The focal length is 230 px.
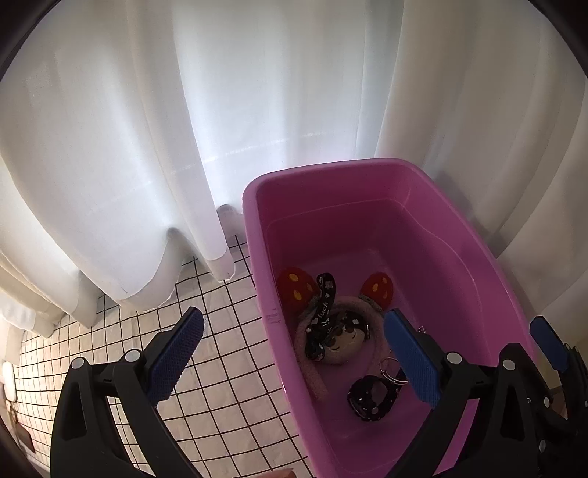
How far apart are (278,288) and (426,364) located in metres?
0.254

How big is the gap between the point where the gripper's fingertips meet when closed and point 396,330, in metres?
0.061

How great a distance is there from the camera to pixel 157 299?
0.331m

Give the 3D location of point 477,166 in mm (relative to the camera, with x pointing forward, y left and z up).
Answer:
(243, -277, 121)

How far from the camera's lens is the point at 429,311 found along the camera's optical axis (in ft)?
0.983

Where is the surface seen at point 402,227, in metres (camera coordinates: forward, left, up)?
(0.336, -0.173, 0.030)

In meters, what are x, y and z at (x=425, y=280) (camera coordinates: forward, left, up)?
(0.306, -0.201, -0.053)

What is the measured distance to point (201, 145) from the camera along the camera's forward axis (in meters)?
0.249

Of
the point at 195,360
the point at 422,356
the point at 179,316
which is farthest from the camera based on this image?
the point at 179,316

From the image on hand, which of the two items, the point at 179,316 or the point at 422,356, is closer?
the point at 422,356

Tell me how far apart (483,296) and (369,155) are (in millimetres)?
265

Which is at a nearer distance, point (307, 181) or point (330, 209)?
point (307, 181)

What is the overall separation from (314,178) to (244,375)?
0.952 ft

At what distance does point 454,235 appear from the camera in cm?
23.9

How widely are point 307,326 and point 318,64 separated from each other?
1.018 ft

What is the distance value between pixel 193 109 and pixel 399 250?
36.8 centimetres

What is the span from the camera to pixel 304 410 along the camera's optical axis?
11.7cm

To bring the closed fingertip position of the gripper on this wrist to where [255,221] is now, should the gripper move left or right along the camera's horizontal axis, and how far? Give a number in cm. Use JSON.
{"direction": "left", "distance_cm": 3.7}

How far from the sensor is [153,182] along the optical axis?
10.28 inches

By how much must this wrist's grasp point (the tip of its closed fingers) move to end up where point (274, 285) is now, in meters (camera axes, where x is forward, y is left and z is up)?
(0.044, 0.016, 0.004)

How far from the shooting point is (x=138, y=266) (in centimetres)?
27.0

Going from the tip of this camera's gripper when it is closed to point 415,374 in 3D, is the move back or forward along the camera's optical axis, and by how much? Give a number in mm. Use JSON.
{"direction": "back", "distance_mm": 58}

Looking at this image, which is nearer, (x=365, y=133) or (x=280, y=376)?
(x=280, y=376)

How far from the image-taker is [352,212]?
1.088ft

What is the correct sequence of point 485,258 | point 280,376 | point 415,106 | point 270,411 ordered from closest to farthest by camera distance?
1. point 280,376
2. point 485,258
3. point 415,106
4. point 270,411

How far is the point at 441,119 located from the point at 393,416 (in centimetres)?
44.3

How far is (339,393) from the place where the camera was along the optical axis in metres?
0.268
